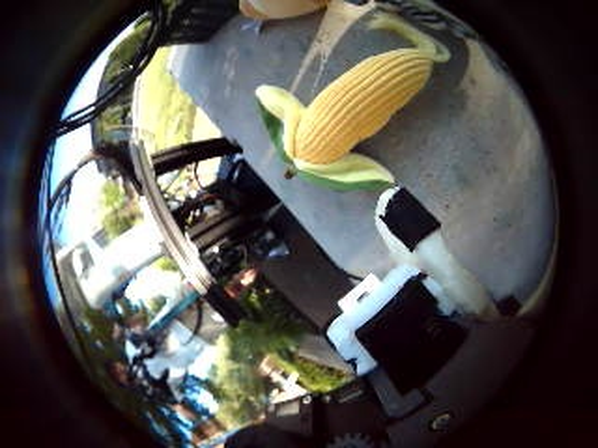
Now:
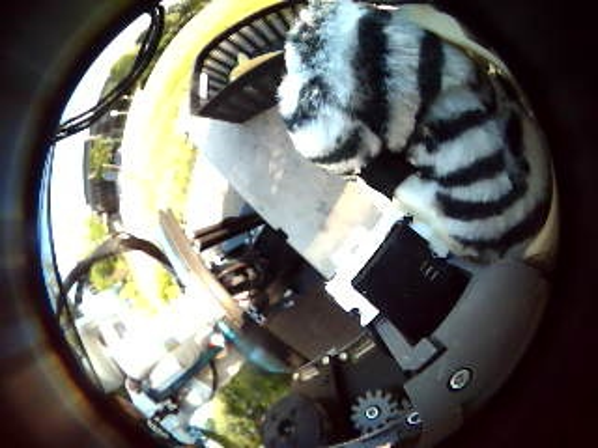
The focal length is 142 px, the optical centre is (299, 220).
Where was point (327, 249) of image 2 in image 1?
hidden
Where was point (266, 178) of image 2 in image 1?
[220, 81]
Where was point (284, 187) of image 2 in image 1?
[235, 83]
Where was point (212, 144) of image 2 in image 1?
[184, 71]
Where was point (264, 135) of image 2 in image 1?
[222, 41]
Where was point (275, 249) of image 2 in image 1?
[256, 182]
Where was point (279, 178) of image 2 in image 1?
[231, 75]
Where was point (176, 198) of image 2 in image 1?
hidden
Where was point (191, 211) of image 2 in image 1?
hidden
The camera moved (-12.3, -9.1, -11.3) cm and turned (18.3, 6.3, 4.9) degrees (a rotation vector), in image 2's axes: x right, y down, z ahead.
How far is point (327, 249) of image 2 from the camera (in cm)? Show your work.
In image 1: hidden, so can't triangulate
Estimated depth: about 34.6 cm
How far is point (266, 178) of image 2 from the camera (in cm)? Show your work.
In image 1: (220, 81)
Lens distortion: too large to triangulate
Estimated depth: about 36.0 cm
